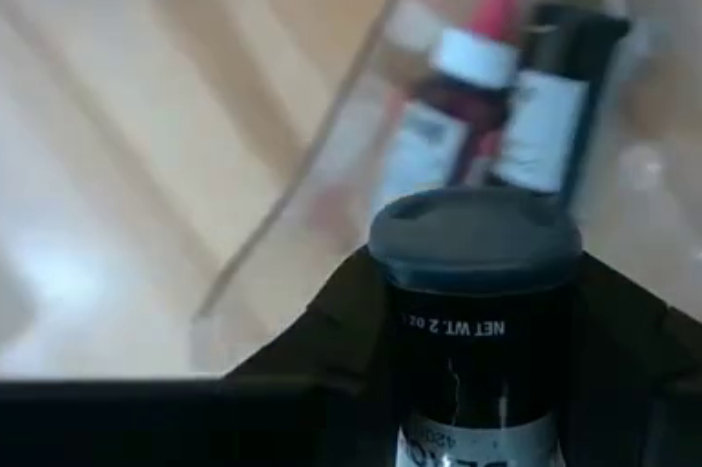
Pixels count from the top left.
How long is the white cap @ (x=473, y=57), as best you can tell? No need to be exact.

Probably 1in.

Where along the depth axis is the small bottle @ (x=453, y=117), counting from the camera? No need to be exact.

8in from the camera.

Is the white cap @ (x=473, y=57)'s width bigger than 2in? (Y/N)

N

